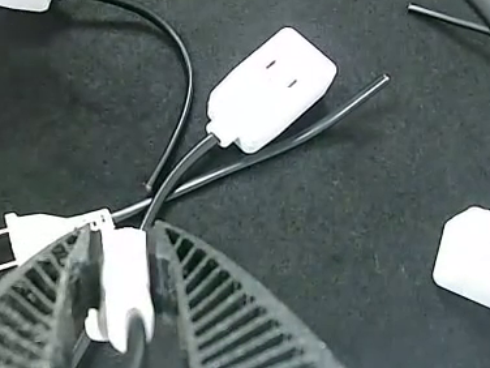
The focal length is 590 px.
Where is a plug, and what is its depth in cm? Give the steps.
Pixel: (275, 85)
Edges: (216, 137), (317, 48)
Size in the image = √((317 − 216)² + (137 − 48)²) = 135 px
Real size ≈ 5.5 cm
Depth = focal length × real size ÷ size in the image = 590 × 5.5 ÷ 135 = 24.0 cm
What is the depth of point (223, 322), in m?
0.099
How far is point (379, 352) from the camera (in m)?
0.216
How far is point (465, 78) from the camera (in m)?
0.268
